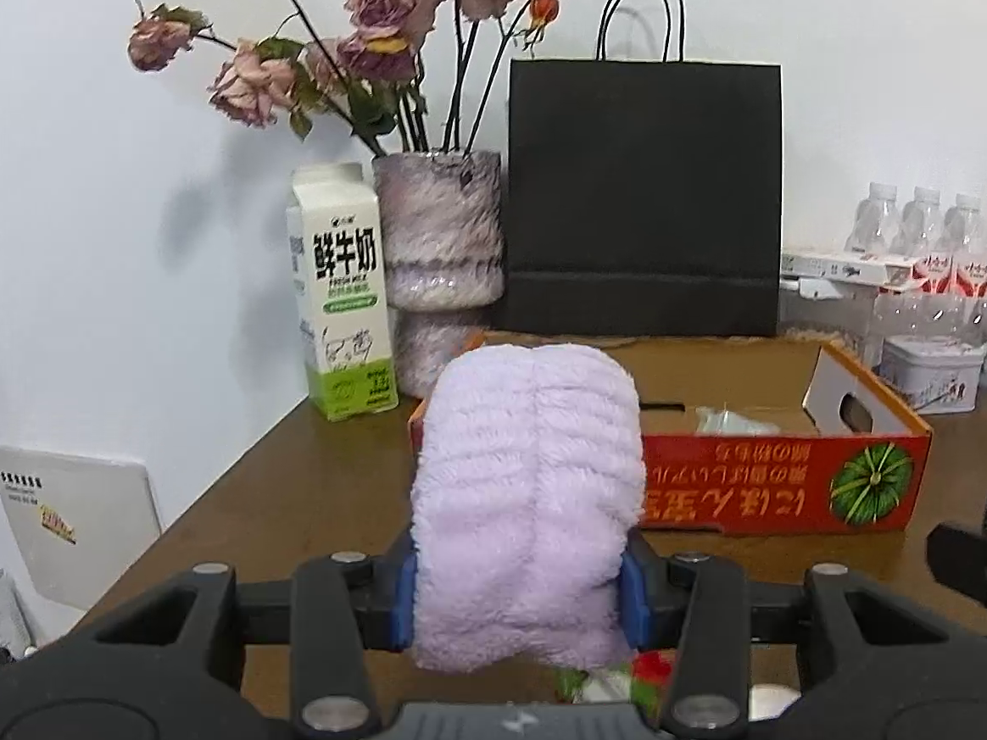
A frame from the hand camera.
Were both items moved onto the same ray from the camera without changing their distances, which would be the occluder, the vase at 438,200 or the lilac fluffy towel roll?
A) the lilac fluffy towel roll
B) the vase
A

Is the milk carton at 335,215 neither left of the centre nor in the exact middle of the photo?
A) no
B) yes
A

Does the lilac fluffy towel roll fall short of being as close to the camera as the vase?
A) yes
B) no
B

